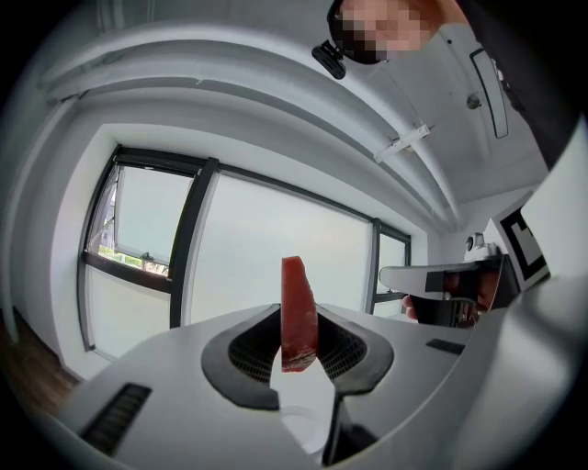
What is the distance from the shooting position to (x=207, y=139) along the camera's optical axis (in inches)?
23.66

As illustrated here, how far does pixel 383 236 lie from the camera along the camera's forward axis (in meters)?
1.439

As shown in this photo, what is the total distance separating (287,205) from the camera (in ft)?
3.368

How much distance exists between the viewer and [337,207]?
1.157 meters

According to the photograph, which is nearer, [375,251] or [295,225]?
[295,225]

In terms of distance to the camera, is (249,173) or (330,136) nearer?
(330,136)

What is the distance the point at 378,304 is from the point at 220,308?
1.574 metres

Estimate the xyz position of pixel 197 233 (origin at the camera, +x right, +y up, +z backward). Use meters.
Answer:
(-0.590, 0.017, -0.746)

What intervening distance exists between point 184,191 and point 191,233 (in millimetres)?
328

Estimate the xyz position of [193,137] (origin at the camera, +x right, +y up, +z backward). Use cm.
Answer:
(-56.5, 55.5, -57.2)

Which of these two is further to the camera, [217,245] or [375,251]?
[375,251]

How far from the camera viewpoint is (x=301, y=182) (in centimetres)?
95.0

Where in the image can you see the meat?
(299, 316)

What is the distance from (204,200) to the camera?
2.480 feet

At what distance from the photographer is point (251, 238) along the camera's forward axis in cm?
90.3

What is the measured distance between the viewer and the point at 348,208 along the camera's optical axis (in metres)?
1.203

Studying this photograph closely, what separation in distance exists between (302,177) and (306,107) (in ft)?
1.393

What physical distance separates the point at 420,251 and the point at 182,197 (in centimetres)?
264.2
